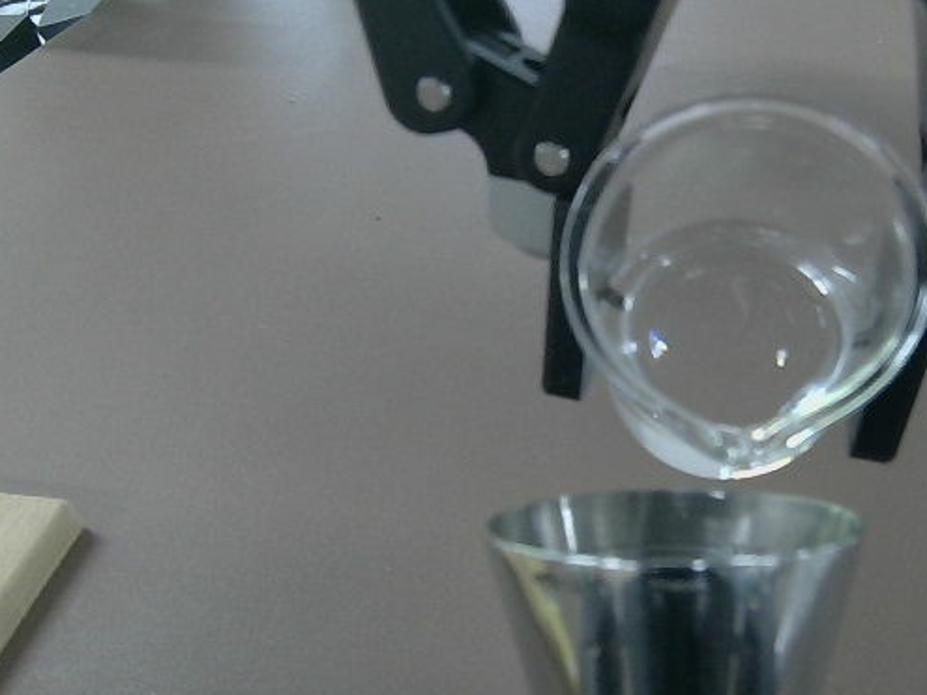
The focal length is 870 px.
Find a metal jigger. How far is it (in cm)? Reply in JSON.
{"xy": [676, 615], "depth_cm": 9.0}
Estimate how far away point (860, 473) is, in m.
0.354
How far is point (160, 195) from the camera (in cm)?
51.6
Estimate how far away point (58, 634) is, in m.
0.302
